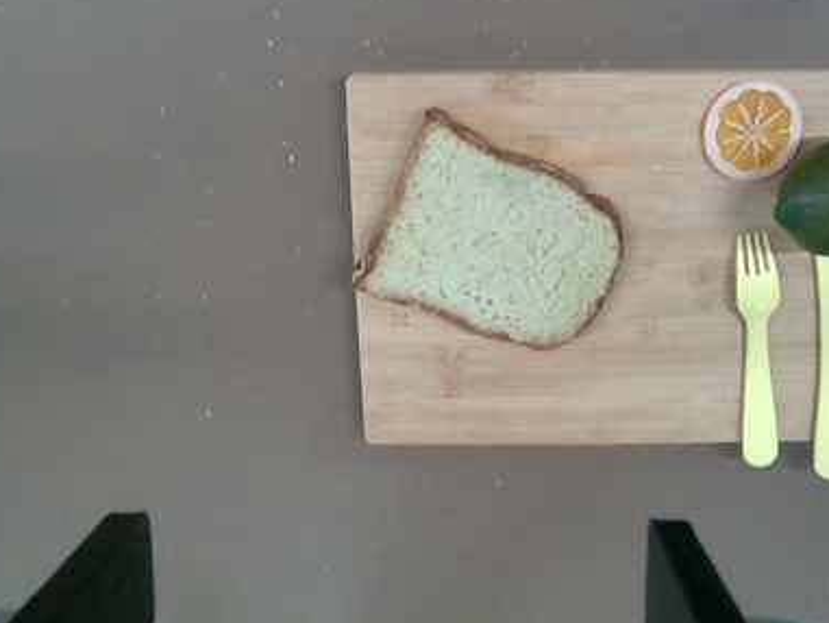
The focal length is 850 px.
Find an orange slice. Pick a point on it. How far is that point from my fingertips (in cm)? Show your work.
Where the fingertips would meet: pixel (406, 539), depth ≈ 16.4 cm
Orange slice: pixel (753, 125), depth ≈ 48.4 cm
Forward = object depth - fingertip depth = 48.4 - 16.4 = 32.0 cm
Right of the fingertips ≈ 17.9 cm
Down from the fingertips ≈ -12.1 cm
Distance = √(forward² + right² + down²) = √(32.0² + 17.9² + (-12.1)²) = 38.6 cm
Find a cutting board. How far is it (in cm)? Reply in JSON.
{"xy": [653, 375], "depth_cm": 53.8}
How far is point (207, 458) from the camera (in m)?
0.57
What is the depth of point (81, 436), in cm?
57.0
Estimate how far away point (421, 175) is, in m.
0.49
